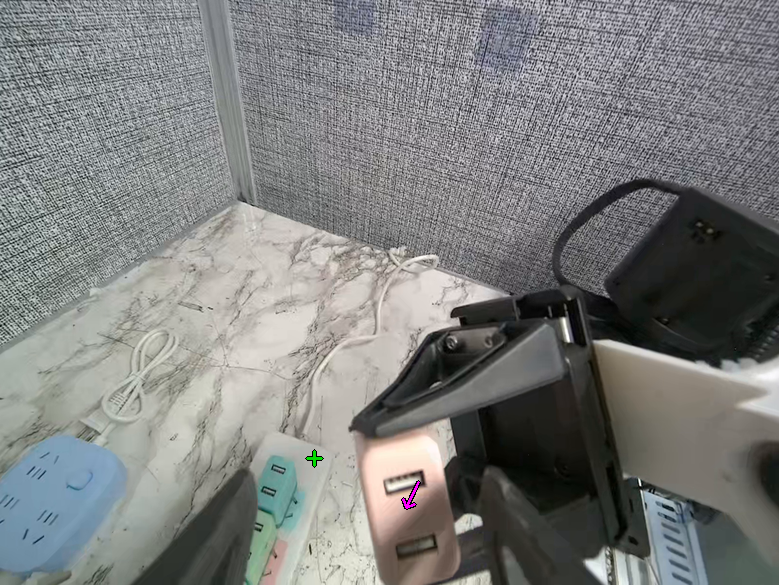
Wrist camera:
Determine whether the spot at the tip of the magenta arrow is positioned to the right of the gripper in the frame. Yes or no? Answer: Yes.
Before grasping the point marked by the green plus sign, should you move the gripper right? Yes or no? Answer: No.
